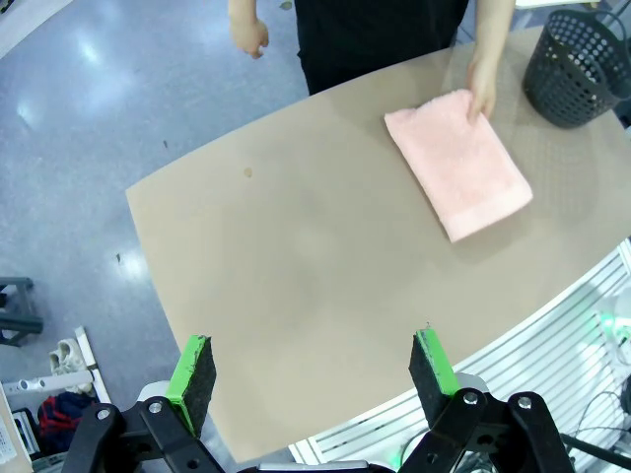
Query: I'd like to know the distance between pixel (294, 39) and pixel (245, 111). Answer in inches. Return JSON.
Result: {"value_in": 21.2}
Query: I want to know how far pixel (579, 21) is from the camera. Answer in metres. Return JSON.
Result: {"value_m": 0.537}
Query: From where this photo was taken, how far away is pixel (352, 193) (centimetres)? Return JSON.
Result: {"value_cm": 66.0}
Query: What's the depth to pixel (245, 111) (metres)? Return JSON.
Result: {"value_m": 1.708}
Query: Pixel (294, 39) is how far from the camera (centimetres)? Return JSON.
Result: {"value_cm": 178.9}
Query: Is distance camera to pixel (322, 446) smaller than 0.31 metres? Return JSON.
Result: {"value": false}
